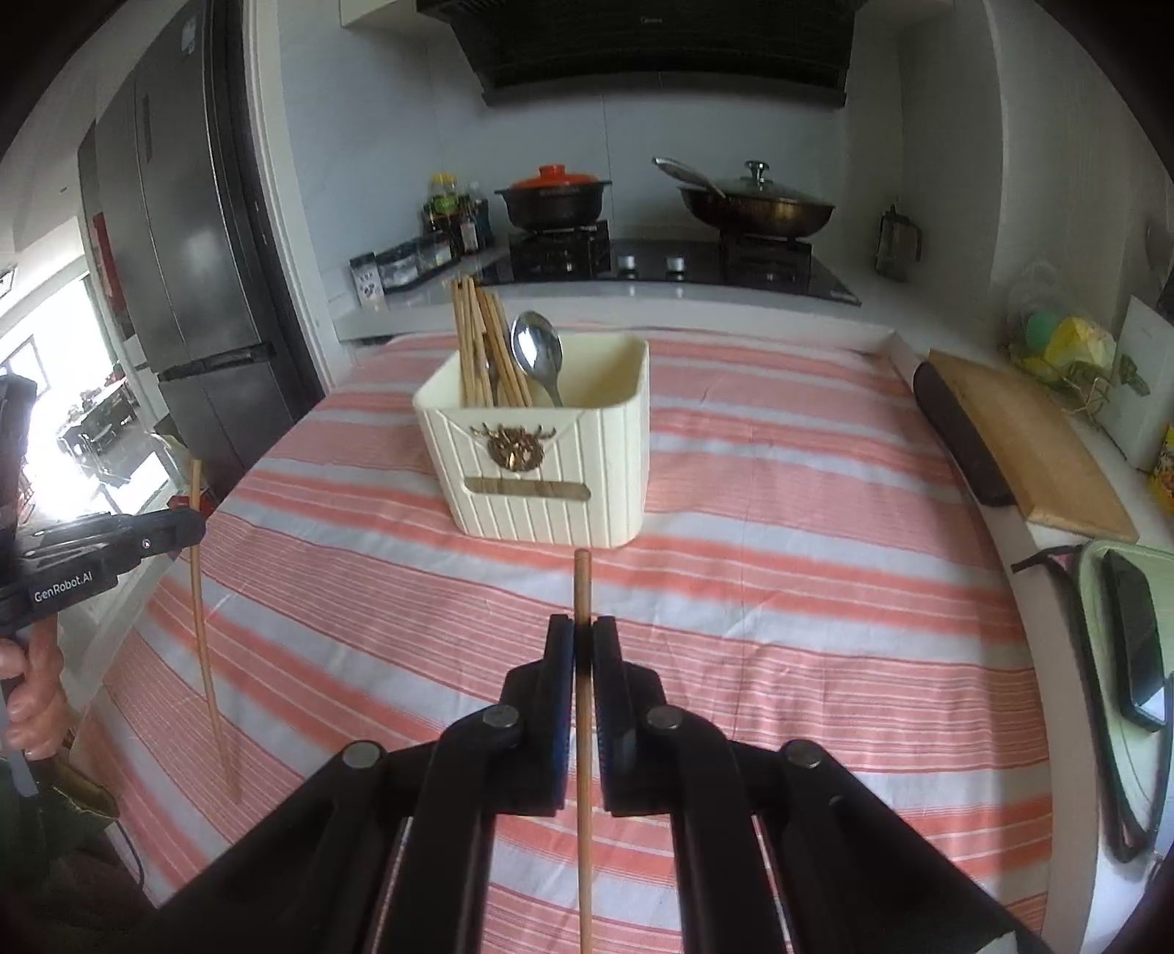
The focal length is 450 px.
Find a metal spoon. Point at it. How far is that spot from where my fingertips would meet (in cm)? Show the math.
Where the fingertips would meet: pixel (583, 631), depth ≈ 12.9 cm
Metal spoon: pixel (540, 353), depth ≈ 36.3 cm
Forward = object depth - fingertip depth = 36.3 - 12.9 = 23.4 cm
Right of the fingertips ≈ -3.4 cm
Down from the fingertips ≈ -16.6 cm
Distance = sqrt(forward^2 + right^2 + down^2) = sqrt(23.4^2 + (-3.4)^2 + (-16.6)^2) = 28.9 cm
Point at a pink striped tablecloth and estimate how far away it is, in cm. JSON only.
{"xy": [808, 588], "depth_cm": 30.2}
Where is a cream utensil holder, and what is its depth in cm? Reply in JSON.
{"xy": [544, 470], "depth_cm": 30.7}
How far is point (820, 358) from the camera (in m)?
0.568
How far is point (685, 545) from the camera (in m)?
0.343
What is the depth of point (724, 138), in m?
0.802
